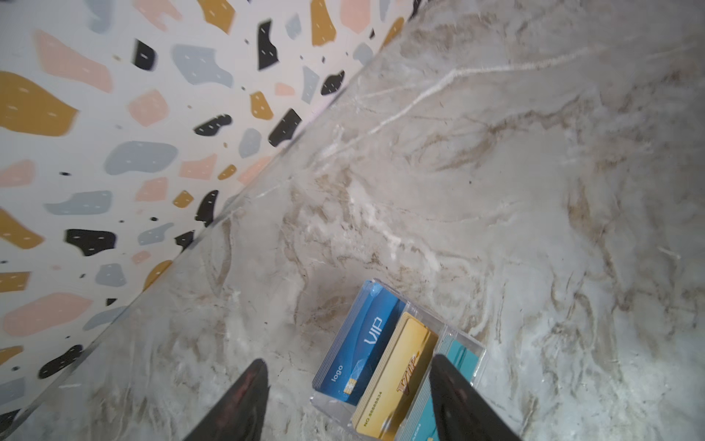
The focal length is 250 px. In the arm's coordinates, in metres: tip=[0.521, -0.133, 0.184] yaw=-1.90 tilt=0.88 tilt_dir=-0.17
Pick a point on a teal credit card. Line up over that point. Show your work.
Teal credit card: at (419, 412)
Spot straight below the gripper: (374, 359)
Offset right in the image ≈ 0.033 m
Offset up in the image ≈ -0.033 m
Image right, in the arm's axes = (cos(yaw), sin(yaw)) = (cos(-1.90), sin(-1.90)) = (-0.323, -0.946)
Image up, in the arm's axes = (-sin(yaw), cos(yaw)) = (0.946, -0.323)
Move = offset right × image right + offset up × image up = 0.033 × (-0.323, -0.946) + (-0.033) × (0.946, -0.323) = (-0.042, -0.021) m
Target = tip + move = (0.521, -0.133) + (-0.042, -0.021) = (0.479, -0.154) m
Length of the move = √((-0.042)² + (-0.021)²) = 0.047 m
Lined up to begin with (within 0.02 m)? 0.047 ≥ 0.02, so no
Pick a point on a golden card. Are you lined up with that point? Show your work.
Golden card: at (383, 408)
Spot straight below the gripper: (374, 359)
Offset right in the image ≈ 0.005 m
Offset up in the image ≈ -0.031 m
Image right, in the arm's axes = (cos(yaw), sin(yaw)) = (cos(-1.90), sin(-1.90)) = (-0.323, -0.946)
Image up, in the arm's axes = (-sin(yaw), cos(yaw)) = (0.946, -0.323)
Move = offset right × image right + offset up × image up = 0.005 × (-0.323, -0.946) + (-0.031) × (0.946, -0.323) = (-0.031, 0.005) m
Target = tip + move = (0.521, -0.133) + (-0.031, 0.005) = (0.490, -0.128) m
Length of the move = √((-0.031)² + 0.005²) = 0.031 m
Lined up (within 0.02 m)? 0.031 ≥ 0.02, so no
